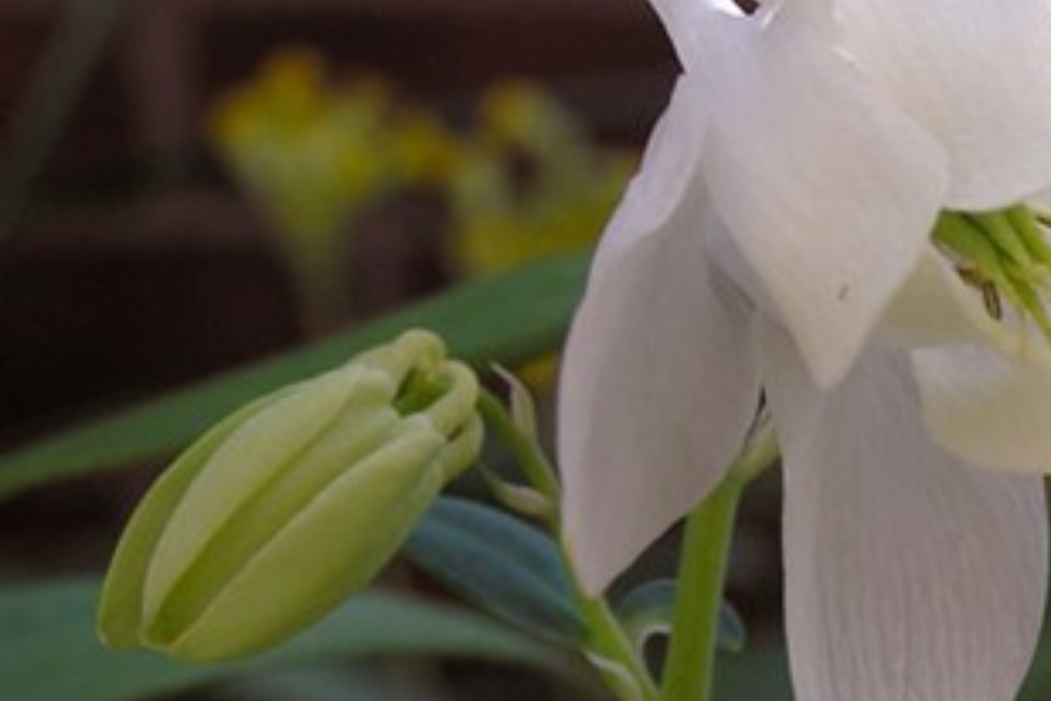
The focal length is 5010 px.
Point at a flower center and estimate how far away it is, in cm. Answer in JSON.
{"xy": [1028, 277], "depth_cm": 25.9}
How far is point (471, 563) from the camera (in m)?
0.291
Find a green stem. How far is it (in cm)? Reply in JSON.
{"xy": [593, 607], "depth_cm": 27.2}
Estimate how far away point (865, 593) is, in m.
0.262
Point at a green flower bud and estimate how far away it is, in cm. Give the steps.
Location: (290, 505)
Opposite edges: (107, 644), (467, 369)
Apparent size = √((467 - 107)² + (644 - 369)²) = 453 px
Physical size ≈ 2.3 cm
Distance from the camera = focal length · physical size / apparent size = 5010 · 2.3 / 453 = 25.4 cm
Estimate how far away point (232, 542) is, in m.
0.251
